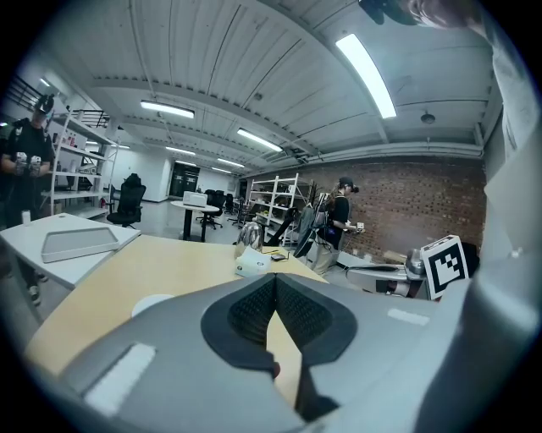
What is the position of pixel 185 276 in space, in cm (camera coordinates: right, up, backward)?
(-33.0, -24.3, -39.9)

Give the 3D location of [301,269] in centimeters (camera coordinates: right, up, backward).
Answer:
(16.6, -32.8, -69.4)

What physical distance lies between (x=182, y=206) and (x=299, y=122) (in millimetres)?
2782

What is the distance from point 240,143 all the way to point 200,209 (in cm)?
284.8

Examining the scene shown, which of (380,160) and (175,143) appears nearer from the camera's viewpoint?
(380,160)

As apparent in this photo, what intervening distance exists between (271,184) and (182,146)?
152.49 inches

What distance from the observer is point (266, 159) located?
4.339 m

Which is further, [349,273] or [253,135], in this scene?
[253,135]

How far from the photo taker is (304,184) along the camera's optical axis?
3647mm

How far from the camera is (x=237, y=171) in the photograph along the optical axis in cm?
529.9

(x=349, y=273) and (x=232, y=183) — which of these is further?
(x=232, y=183)

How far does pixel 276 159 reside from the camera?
3.988 meters

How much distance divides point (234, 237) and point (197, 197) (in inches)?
56.73

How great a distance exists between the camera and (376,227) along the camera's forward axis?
6.799ft

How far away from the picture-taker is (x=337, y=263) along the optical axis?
2629 millimetres

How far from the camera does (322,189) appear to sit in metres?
3.224

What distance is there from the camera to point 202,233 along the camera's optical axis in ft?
8.106
